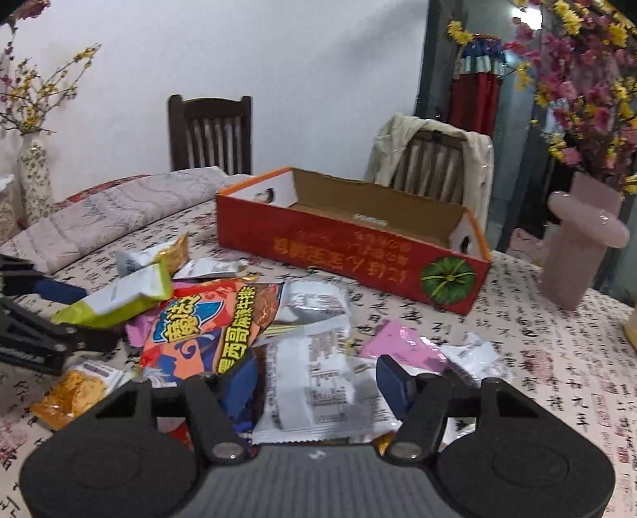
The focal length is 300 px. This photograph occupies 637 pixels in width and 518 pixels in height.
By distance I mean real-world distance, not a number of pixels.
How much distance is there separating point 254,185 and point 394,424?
0.378m

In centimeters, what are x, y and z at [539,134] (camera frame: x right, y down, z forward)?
(135.2, -81.3, 140.3)

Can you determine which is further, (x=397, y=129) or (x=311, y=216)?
(x=397, y=129)

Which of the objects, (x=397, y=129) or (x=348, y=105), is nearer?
(x=397, y=129)

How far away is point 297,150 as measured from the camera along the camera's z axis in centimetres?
163.6

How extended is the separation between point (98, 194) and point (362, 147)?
1.520 metres

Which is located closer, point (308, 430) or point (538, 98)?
point (308, 430)

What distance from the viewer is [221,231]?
373 mm

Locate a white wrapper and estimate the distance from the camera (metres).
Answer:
(317, 375), 0.147 metres

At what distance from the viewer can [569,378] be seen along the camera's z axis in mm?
220

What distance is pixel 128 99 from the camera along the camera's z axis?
0.625 meters

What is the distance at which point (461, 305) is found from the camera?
29.8 centimetres

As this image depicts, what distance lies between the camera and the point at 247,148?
1138mm

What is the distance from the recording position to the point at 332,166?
5.854 ft

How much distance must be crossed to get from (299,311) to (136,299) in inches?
5.31

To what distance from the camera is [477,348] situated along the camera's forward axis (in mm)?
209

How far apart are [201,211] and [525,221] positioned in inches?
131.17

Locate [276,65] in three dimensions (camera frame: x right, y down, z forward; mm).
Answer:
(-189, -887, 1176)
